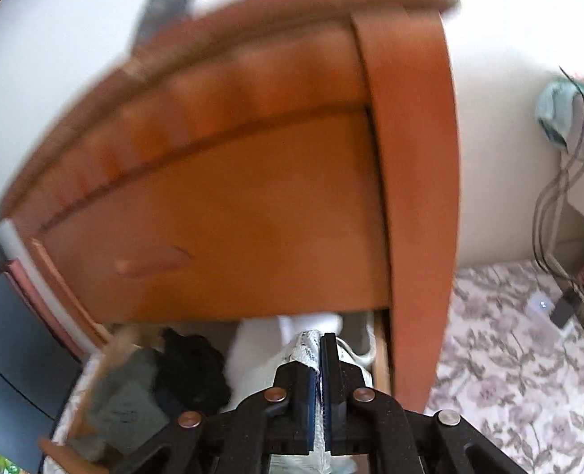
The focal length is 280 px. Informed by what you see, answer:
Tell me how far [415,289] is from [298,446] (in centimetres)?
14.7

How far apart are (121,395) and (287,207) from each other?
24.2cm

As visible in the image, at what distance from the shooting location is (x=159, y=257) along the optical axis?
0.693ft

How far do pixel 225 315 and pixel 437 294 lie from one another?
0.179 metres

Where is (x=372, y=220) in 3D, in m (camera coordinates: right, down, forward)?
(0.049, -0.011, 0.165)

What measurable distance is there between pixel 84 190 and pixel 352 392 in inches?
9.50

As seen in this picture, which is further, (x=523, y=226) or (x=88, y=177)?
(x=523, y=226)

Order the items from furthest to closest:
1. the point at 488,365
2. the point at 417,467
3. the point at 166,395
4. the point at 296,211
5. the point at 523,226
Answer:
the point at 523,226, the point at 488,365, the point at 166,395, the point at 296,211, the point at 417,467

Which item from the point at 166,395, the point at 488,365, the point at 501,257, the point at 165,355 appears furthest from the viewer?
the point at 501,257

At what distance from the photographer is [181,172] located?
166 mm

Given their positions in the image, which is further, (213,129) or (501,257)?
(501,257)

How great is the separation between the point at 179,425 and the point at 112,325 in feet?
1.236

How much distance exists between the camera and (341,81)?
0.122m

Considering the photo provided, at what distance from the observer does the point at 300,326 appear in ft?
0.779

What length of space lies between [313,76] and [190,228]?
130mm

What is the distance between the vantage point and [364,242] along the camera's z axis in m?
0.174

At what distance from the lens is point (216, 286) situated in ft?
0.716

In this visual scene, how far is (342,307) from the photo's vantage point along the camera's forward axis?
0.685 ft

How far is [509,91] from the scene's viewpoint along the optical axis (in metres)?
0.357

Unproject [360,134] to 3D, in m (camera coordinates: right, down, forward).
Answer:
(0.035, -0.056, 0.137)

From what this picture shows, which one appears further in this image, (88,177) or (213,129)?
(88,177)

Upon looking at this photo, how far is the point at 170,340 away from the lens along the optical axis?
0.292 m

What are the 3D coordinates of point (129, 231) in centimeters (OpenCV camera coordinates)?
(-13.6, -0.8, 20.1)
